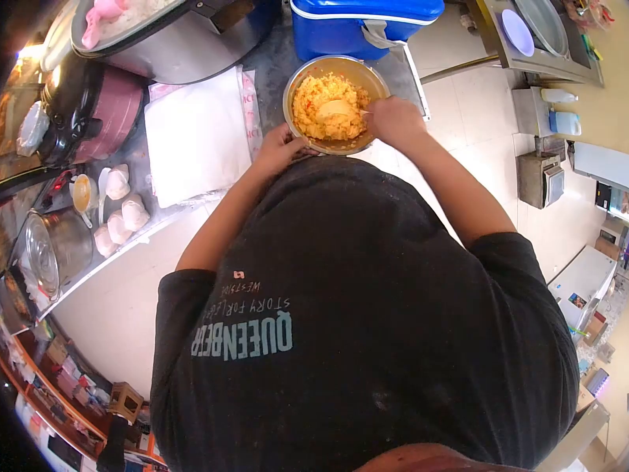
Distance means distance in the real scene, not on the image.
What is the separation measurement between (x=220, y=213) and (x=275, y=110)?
0.27m

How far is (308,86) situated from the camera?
440 mm

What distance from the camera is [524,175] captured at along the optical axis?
56.98 inches

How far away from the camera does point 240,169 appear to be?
0.50 meters

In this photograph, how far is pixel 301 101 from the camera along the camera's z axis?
0.44 meters

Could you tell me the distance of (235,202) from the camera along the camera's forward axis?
37.2cm

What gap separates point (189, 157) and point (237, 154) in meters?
0.12

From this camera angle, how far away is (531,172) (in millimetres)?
1361

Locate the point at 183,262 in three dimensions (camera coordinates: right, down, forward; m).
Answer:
(-0.216, 0.042, 0.354)

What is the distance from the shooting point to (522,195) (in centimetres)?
157.9

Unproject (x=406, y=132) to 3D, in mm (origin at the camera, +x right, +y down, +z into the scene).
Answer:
(137, -159, 326)

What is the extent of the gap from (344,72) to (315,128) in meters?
0.17

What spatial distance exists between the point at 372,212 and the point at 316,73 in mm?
374

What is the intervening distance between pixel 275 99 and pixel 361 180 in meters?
0.34

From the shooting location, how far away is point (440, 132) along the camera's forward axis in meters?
1.36

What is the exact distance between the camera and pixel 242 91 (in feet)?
1.51

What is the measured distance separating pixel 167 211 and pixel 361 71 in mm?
541

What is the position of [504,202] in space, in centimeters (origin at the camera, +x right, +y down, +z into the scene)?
(160.8, -29.2, 158.5)
